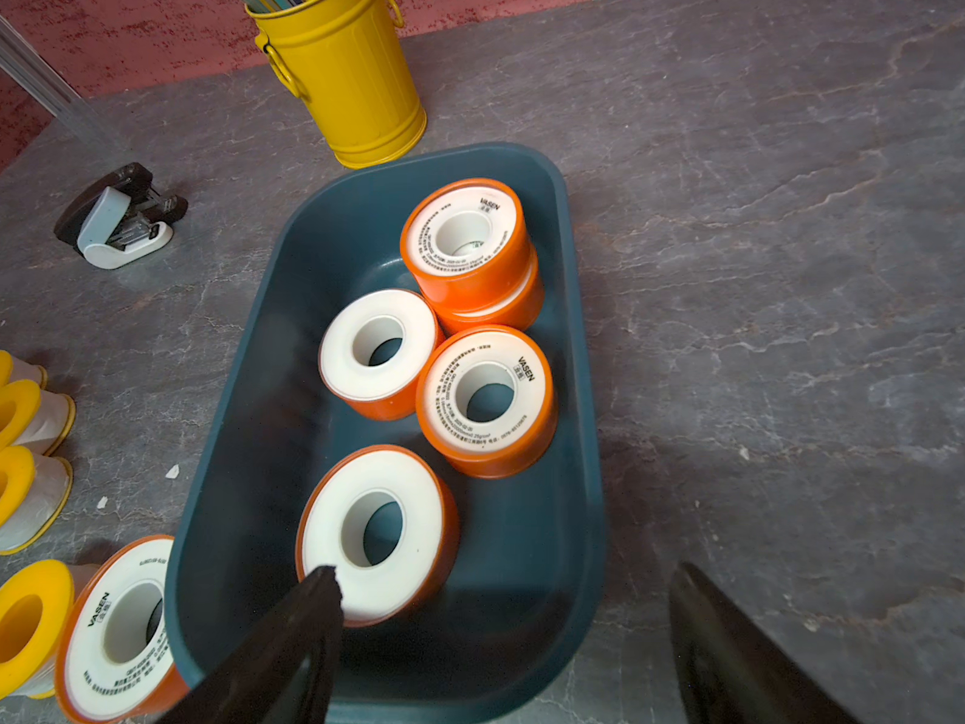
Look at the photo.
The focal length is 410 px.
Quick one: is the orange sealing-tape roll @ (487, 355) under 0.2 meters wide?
Yep
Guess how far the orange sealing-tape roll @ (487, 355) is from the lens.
Measured from the camera, the orange sealing-tape roll @ (487, 355) is 0.216 meters away.
